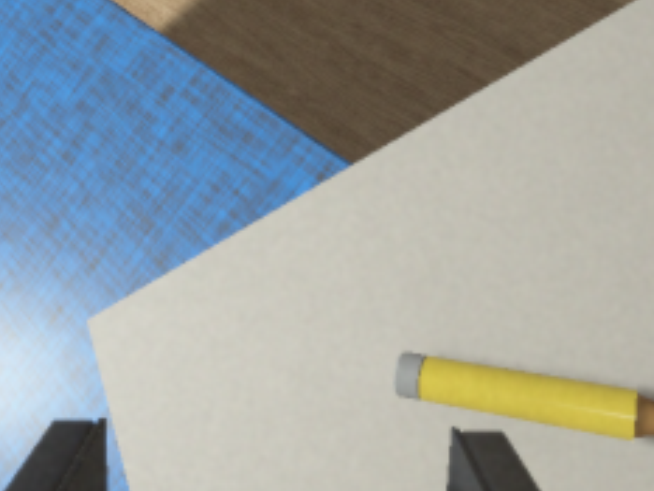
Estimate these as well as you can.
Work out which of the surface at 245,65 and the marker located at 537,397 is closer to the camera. The marker located at 537,397
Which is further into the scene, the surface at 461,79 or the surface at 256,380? The surface at 461,79
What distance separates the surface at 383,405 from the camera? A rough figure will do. Approximately 31cm
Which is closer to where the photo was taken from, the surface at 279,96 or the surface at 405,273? The surface at 405,273
